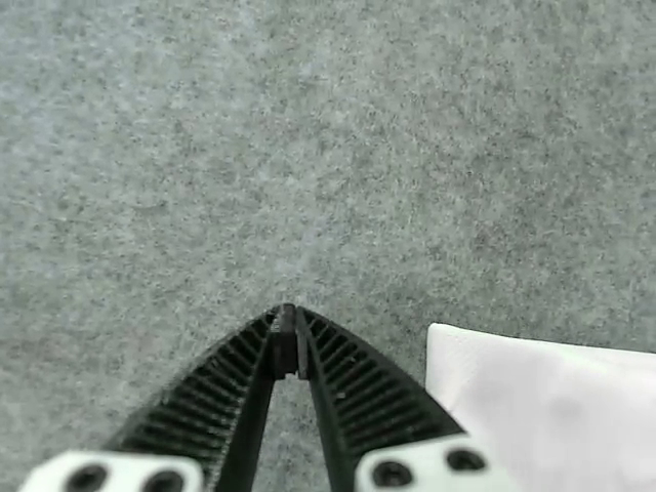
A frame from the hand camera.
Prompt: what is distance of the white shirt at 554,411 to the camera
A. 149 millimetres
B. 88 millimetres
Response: A

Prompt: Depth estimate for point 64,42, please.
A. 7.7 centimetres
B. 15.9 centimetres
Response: B

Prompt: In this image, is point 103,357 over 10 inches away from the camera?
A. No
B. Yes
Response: A

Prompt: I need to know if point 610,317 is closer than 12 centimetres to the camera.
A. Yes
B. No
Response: B

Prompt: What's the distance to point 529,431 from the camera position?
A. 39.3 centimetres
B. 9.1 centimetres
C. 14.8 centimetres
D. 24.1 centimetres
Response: C

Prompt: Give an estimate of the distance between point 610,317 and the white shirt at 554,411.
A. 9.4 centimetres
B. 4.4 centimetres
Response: B

